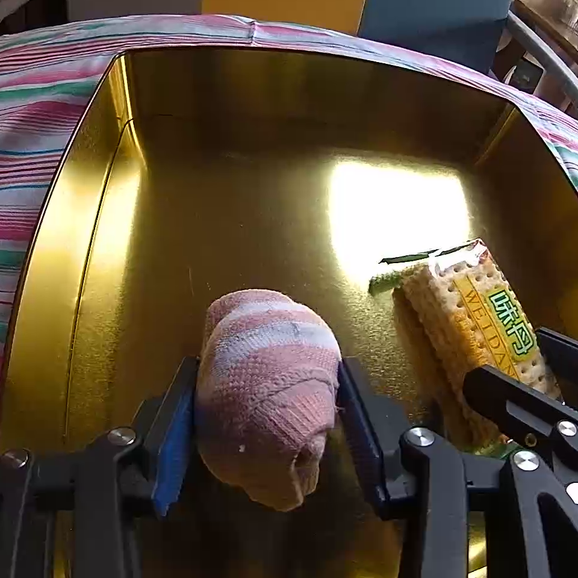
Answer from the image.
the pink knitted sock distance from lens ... 10.2 cm
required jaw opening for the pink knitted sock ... 3.8 cm
